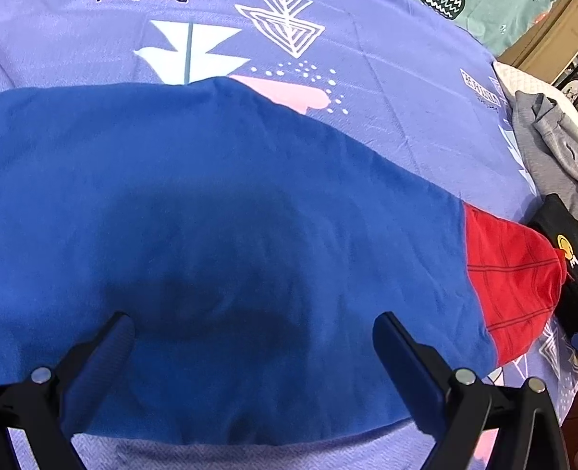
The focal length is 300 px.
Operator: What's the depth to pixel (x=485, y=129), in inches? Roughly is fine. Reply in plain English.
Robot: About 16 in from the camera.
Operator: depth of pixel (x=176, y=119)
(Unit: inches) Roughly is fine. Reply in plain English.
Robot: I'd estimate 6 in.
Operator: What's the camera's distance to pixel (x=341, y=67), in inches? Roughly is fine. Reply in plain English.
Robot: The depth is 11 in.
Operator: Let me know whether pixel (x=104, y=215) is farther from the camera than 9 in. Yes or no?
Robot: No.
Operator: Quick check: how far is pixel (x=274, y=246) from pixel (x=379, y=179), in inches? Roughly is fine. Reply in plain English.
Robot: Close to 4 in.
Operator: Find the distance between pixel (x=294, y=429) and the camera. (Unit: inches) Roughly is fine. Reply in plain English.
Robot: Around 4 in.
